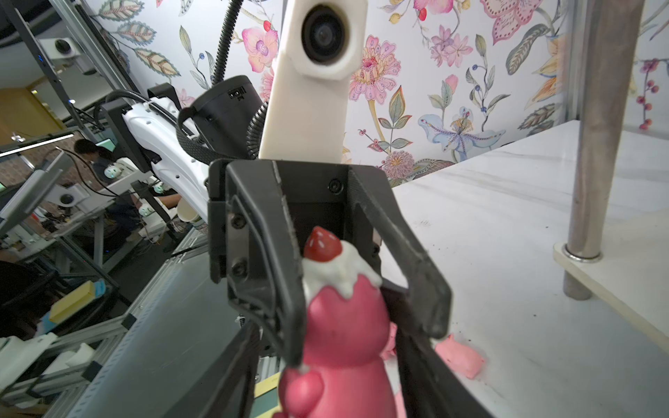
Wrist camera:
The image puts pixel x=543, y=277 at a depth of 31.9 cm.
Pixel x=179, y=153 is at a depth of 28.7 cm.
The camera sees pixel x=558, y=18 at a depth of 53.1 cm.
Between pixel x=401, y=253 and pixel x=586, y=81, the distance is 24.2 cm.
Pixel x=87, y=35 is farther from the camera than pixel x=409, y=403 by 43.2 cm.
